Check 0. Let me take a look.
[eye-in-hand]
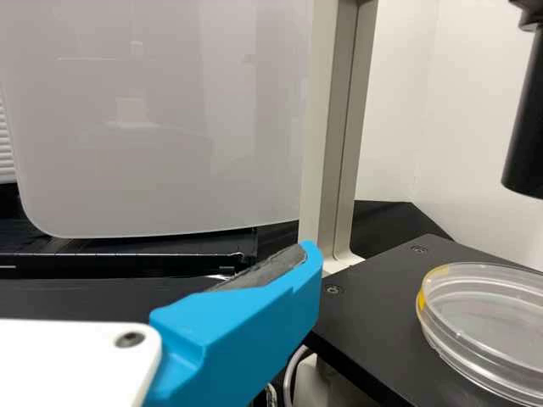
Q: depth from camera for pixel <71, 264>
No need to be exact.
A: 33 centimeters
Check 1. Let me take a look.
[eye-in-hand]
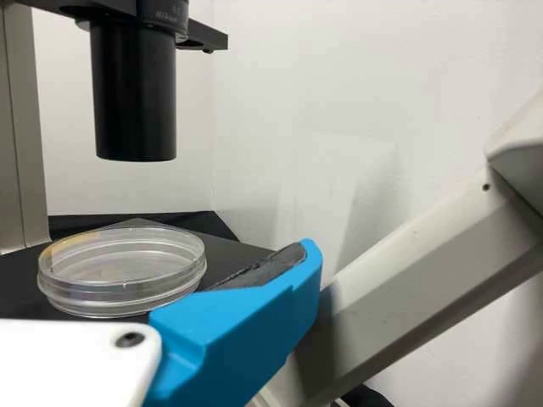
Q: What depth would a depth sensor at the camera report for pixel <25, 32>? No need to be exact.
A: 28 centimeters
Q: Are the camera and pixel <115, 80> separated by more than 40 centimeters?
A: nope
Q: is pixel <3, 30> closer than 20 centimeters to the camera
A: nope
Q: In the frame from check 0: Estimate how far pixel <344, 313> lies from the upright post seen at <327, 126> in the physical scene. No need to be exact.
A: 12 centimeters
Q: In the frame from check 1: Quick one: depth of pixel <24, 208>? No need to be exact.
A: 30 centimeters
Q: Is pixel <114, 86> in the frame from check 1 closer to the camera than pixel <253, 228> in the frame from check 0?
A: yep
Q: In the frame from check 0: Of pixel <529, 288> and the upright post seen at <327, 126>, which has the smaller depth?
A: pixel <529, 288>
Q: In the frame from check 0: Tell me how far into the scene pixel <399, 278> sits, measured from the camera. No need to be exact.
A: 24 centimeters
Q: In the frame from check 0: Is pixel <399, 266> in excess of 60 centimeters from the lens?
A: nope
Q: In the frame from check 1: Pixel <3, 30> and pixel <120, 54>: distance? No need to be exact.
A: 14 centimeters
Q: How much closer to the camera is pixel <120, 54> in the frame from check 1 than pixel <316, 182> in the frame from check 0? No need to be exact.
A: 8 centimeters
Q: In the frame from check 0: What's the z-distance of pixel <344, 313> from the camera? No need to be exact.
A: 20 centimeters
